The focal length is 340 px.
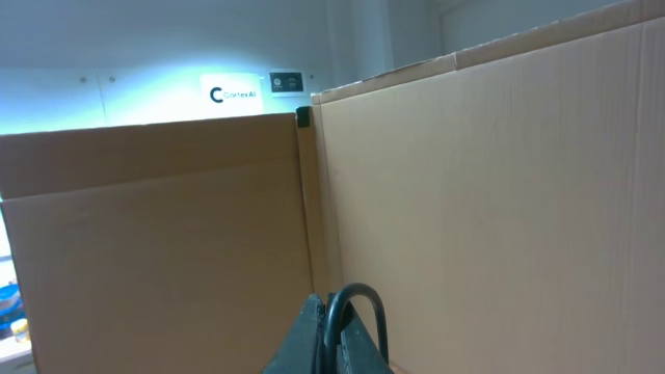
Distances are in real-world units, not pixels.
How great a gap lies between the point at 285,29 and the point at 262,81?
1.390 feet

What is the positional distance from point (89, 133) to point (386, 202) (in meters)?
0.728

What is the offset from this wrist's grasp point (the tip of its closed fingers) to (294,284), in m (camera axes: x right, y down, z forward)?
(-0.107, 0.269, 0.948)

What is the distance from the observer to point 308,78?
2570 mm

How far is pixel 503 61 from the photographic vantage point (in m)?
0.566

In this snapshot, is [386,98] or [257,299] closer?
[386,98]

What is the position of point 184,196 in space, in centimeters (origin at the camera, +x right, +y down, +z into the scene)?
(-38.0, 2.9, 88.4)

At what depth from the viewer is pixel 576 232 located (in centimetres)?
51.2

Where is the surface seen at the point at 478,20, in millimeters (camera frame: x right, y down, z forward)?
(989, -1098, 2216)

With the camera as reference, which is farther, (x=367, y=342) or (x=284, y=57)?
(x=284, y=57)

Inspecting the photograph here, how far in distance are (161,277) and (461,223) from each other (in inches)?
29.04

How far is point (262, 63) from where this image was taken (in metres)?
2.395

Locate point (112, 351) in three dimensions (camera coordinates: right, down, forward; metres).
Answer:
(-0.521, 0.399, 0.803)

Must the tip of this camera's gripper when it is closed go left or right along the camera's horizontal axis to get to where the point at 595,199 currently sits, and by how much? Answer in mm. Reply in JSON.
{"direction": "right", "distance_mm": 387}

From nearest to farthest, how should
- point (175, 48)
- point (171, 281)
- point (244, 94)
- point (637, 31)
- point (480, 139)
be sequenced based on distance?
1. point (637, 31)
2. point (480, 139)
3. point (171, 281)
4. point (175, 48)
5. point (244, 94)

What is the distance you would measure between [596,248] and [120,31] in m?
2.407

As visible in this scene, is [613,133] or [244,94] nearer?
[613,133]

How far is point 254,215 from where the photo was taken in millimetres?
976

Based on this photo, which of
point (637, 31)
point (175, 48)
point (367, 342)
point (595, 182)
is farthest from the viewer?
point (175, 48)

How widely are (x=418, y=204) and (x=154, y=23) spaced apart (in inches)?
81.64

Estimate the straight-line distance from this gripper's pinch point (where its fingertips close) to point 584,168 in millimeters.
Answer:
548

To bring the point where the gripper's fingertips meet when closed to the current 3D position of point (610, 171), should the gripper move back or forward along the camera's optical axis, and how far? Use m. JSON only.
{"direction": "forward", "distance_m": 0.370}

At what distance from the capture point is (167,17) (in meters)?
2.076

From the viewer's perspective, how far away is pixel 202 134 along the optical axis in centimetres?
90.1

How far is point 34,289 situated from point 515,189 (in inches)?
39.77

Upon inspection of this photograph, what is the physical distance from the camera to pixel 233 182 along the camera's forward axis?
0.945m

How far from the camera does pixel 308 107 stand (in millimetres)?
1055
